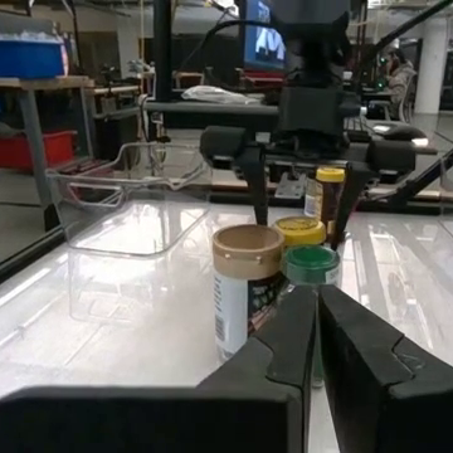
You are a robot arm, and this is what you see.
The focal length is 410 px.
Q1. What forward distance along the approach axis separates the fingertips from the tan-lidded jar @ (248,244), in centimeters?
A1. 19.8 centimeters.

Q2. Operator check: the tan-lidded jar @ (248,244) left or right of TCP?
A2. Left.

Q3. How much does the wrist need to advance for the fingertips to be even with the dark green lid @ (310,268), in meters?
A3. 0.147 meters.

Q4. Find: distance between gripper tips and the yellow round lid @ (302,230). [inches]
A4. 8.9 inches.

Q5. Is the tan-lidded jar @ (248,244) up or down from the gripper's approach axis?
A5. Down.

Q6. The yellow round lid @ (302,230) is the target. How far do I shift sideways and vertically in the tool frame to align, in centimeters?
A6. Right: 0.8 centimeters, down: 5.8 centimeters.

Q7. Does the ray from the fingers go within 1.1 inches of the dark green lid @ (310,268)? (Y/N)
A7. N.

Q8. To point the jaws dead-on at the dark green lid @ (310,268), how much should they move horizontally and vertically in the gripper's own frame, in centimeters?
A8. Right: 1.0 centimeters, down: 5.9 centimeters.

